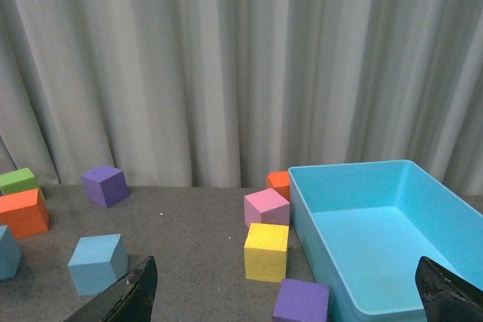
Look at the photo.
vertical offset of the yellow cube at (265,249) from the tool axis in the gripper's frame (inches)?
9 inches down

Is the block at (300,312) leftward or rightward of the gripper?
right

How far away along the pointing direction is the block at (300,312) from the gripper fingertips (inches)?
6 inches

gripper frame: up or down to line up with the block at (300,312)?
down

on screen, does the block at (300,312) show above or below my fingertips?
below

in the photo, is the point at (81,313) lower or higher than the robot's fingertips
lower

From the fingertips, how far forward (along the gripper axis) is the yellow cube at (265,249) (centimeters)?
27 centimeters

